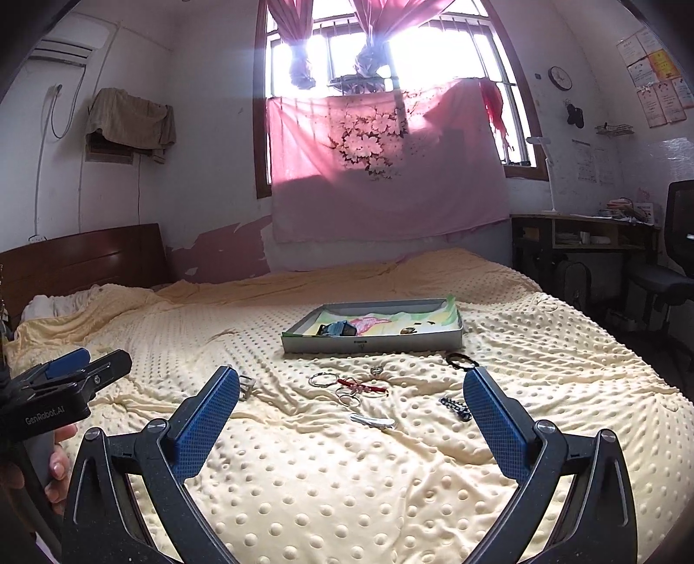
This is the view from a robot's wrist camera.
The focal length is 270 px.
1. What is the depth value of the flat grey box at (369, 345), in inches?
17.8 inches.
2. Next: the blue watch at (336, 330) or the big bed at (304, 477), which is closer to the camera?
The big bed.
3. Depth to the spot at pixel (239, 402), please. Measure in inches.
13.1 inches.
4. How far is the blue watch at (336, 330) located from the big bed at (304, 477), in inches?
12.1 inches.
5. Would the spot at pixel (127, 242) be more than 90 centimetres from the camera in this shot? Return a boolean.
True
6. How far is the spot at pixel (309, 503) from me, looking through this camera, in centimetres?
16.2 centimetres.
